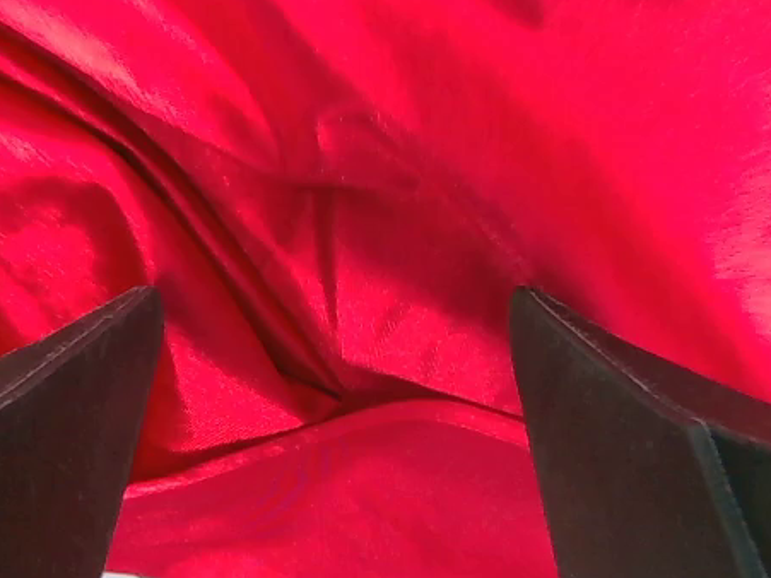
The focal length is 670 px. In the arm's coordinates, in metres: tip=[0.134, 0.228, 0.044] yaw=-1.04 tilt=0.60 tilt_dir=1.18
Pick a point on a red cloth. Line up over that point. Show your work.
Red cloth: pixel (329, 69)
Where the gripper would land: (370, 258)
Offset right in the picture ≈ -0.006 m
Offset up in the picture ≈ 0.050 m
Picture right, in the arm's axes = (cos(yaw), sin(yaw)) = (cos(-1.04), sin(-1.04)) = (0.506, -0.862)
Picture up, in the arm's axes = (-sin(yaw), cos(yaw)) = (0.862, 0.506)
Move = offset right * picture right + offset up * picture up = -0.006 * (0.506, -0.862) + 0.050 * (0.862, 0.506) = (0.040, 0.030) m
Goal = tip + move = (0.134, 0.228) + (0.040, 0.030) = (0.174, 0.258) m
Length of the move = sqrt(0.040^2 + 0.030^2) = 0.050 m
Lined up to begin with (within 0.02 m)? 0.050 >= 0.02, so no
